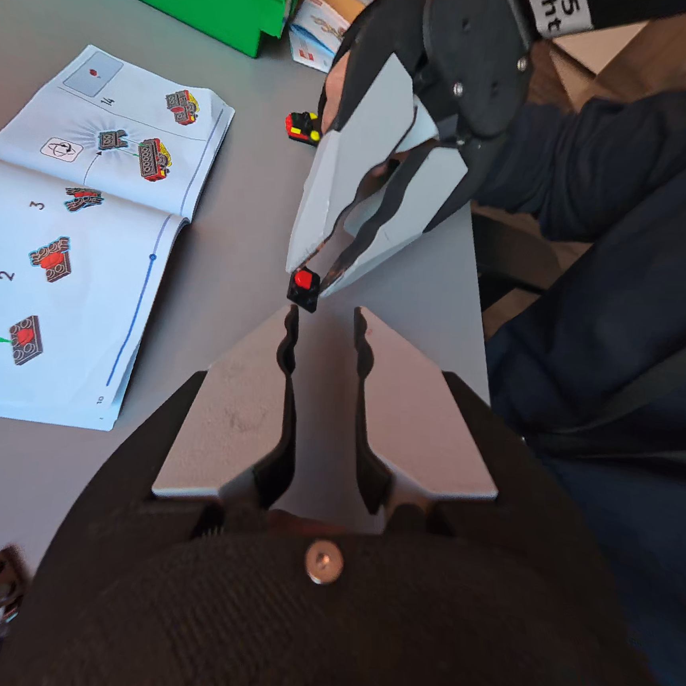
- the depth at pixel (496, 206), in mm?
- Approx. 377 millimeters
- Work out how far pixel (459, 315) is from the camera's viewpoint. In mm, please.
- Approx. 265 millimeters
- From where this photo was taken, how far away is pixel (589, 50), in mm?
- Approx. 3712 millimeters
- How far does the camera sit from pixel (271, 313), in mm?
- Approx. 194 millimeters
